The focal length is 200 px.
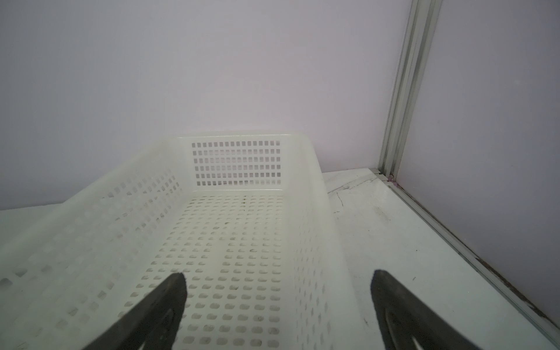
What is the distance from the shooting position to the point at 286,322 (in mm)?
192

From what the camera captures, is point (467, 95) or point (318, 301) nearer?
point (318, 301)

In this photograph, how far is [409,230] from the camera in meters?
0.289

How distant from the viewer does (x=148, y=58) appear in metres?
0.327

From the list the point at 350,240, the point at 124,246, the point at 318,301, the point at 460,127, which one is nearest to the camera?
the point at 318,301

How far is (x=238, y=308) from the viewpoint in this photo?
0.671ft

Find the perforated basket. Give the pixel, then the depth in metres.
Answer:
(236, 163), 0.351 metres

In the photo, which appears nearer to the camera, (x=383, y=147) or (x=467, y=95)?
(x=467, y=95)

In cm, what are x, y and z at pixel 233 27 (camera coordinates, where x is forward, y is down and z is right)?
(32.3, -21.9, -7.1)

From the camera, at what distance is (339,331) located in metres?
0.100

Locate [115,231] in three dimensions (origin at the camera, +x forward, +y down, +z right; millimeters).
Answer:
(230, 69, -189)

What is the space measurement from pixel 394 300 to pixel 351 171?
38.2 centimetres

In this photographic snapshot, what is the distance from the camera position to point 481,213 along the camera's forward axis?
10.99 inches

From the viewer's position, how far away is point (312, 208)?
18.6 cm

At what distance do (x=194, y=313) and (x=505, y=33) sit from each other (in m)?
0.471

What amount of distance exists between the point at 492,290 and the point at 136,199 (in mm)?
436

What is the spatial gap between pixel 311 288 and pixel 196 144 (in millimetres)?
287

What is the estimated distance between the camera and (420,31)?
0.341 m
